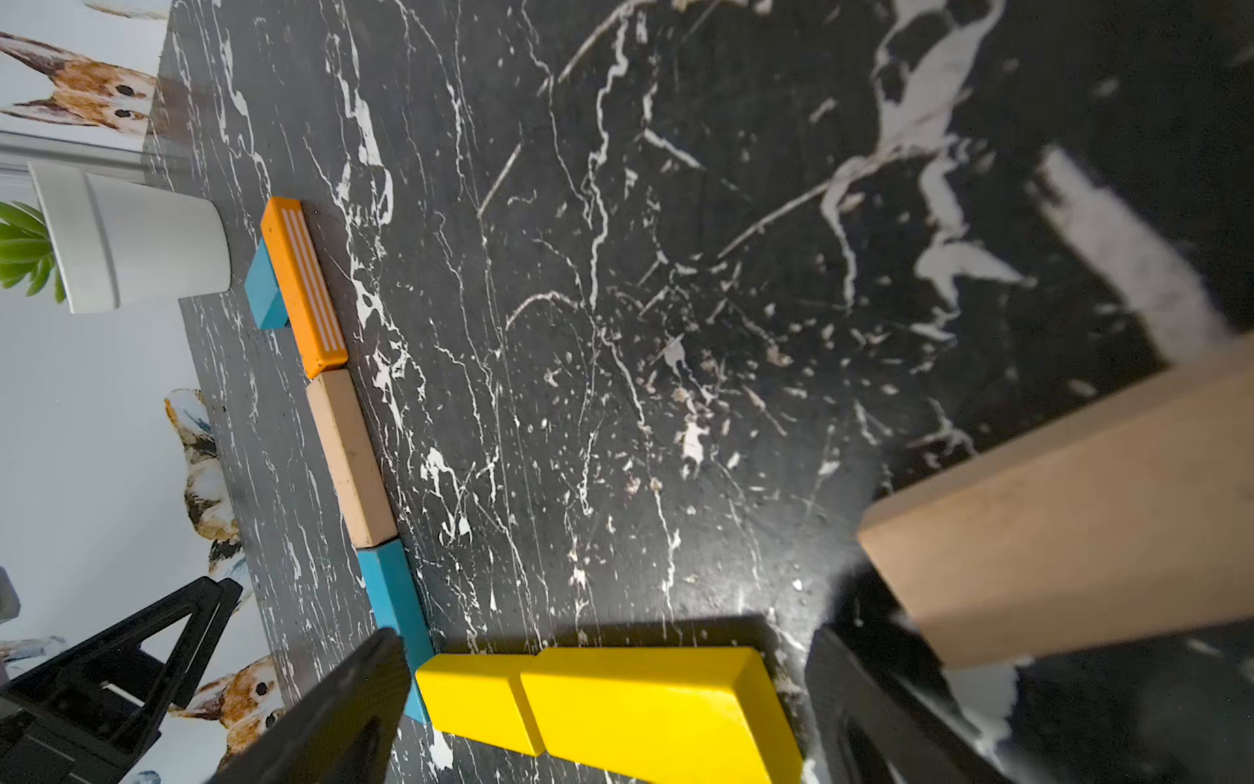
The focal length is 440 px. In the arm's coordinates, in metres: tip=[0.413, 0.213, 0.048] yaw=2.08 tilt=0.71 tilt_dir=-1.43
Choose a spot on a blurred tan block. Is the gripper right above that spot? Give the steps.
Blurred tan block: pixel (1059, 530)
Where the gripper would land: (689, 571)
Gap right in the picture ≈ 0.065 m
Gap up in the picture ≈ 0.040 m
Picture right, in the arm's axes = (cos(yaw), sin(yaw)) = (cos(2.08), sin(2.08)) = (-0.487, 0.873)
Picture up, in the arm's axes = (-sin(yaw), cos(yaw)) = (-0.873, -0.487)
Move = gap right × picture right + gap up × picture up = 0.065 × (-0.487, 0.873) + 0.040 × (-0.873, -0.487) = (-0.067, 0.037) m
Goal = tip + move = (0.413, 0.213) + (-0.067, 0.037) = (0.346, 0.250) m
Distance to move = √((-0.067)² + 0.037²) = 0.077 m
Lined up (within 0.02 m)? 0.077 ≥ 0.02, so no
